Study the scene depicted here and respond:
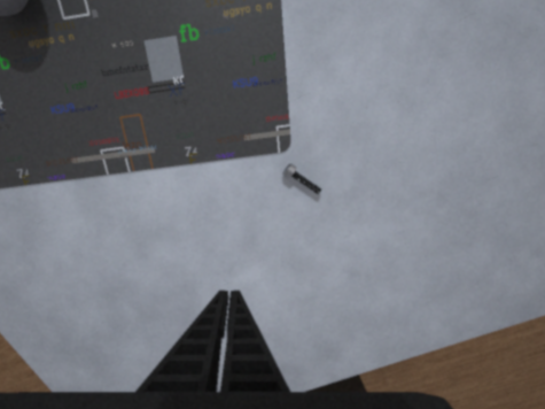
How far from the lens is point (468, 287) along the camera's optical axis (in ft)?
1.157

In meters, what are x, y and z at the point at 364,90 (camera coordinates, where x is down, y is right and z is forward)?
(-0.111, 0.087, 0.284)

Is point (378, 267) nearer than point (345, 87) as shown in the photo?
No

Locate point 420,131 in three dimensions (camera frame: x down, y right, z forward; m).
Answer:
(-0.073, 0.149, 0.300)

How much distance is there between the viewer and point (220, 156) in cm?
28.3

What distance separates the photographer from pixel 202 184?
0.949ft

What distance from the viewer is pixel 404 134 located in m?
0.299

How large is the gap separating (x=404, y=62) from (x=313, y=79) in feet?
0.285

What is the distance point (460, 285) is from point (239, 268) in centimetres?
27.5

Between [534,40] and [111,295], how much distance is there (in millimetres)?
521

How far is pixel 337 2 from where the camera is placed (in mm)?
264

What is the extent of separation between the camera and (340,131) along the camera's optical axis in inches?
11.47

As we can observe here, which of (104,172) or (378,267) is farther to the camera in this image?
(378,267)

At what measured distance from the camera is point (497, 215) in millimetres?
332

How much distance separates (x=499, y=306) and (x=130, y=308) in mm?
473

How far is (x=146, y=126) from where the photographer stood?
26.8cm

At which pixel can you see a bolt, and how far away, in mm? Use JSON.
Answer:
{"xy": [300, 178], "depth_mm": 288}
